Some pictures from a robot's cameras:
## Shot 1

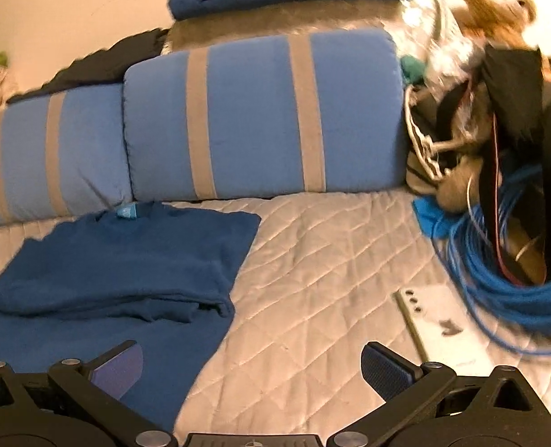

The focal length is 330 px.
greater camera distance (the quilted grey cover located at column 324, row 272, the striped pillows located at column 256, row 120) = striped pillows
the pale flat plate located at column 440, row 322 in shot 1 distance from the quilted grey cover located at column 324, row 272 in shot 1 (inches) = 6.5
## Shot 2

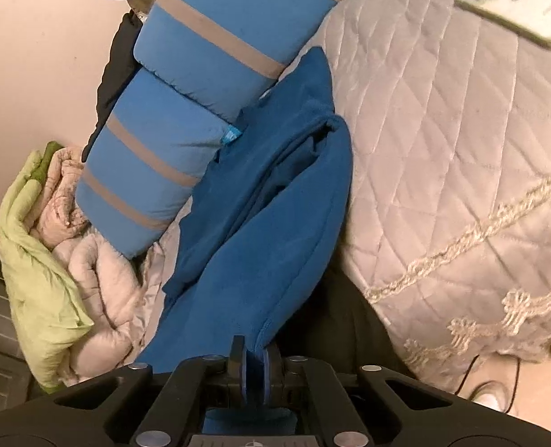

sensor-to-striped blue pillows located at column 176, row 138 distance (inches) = 30.6
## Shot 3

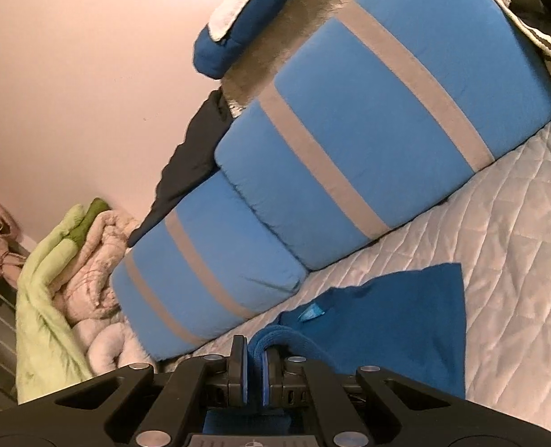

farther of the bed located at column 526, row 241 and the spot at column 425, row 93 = spot at column 425, row 93
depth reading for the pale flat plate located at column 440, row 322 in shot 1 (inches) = 12.8
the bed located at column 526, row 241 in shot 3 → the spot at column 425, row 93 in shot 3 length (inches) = 9.5
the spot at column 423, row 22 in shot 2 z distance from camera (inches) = 12.1
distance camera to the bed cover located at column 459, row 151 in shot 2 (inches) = 9.0
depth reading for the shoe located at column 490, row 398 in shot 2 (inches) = 15.3
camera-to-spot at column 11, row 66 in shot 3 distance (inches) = 35.2
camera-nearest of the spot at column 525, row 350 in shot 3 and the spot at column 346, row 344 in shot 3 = spot at column 525, row 350 in shot 3
